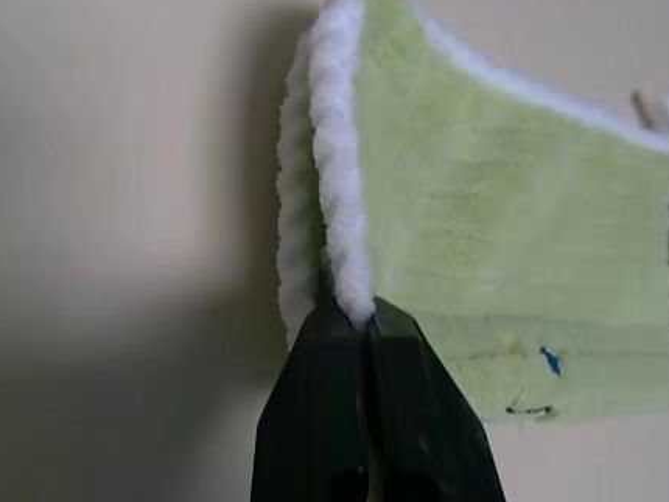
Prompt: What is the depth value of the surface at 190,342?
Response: About 5.8 inches.

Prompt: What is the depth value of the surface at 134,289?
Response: About 5.5 inches.

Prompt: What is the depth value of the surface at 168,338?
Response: About 5.7 inches.

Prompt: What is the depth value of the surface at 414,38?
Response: About 6.1 inches.

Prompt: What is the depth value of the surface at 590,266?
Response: About 8.3 inches.

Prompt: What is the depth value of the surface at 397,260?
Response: About 6.1 inches.

